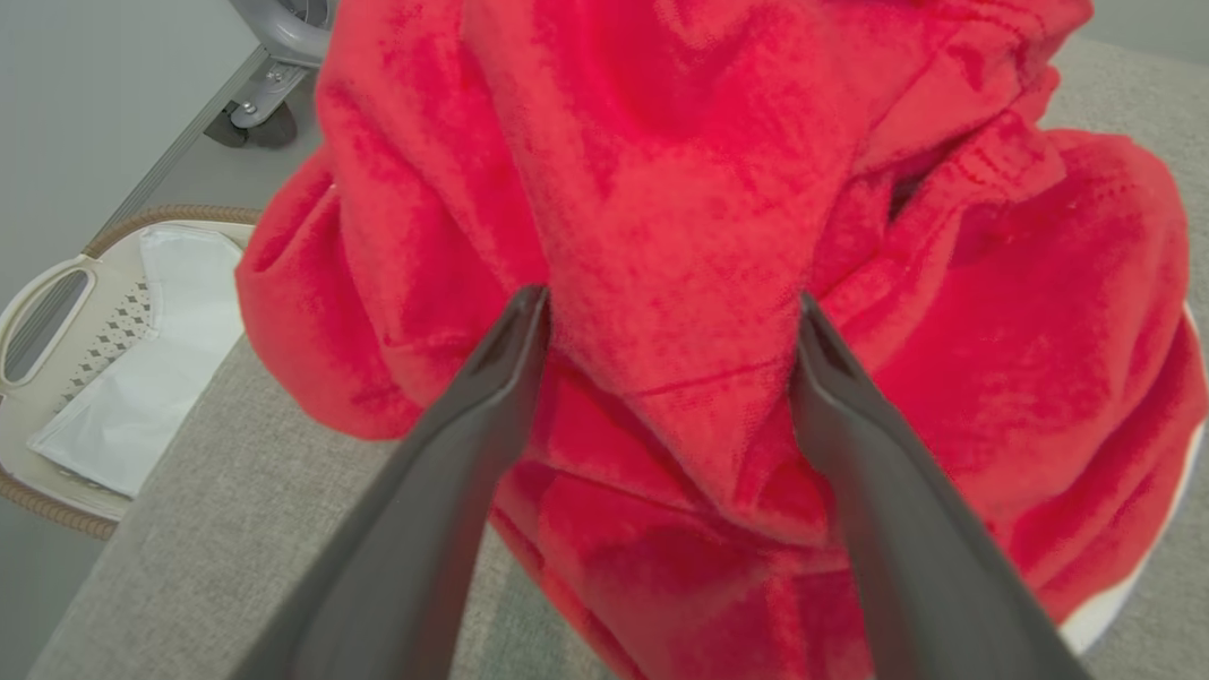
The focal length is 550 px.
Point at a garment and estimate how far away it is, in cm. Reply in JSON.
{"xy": [692, 169], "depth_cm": 9.2}
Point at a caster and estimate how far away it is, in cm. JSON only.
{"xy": [274, 128], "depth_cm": 69.9}
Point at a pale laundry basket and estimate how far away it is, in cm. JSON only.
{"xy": [69, 382], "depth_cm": 45.2}
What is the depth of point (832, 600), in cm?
9.1
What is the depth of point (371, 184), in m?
0.102
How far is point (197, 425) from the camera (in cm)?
15.7
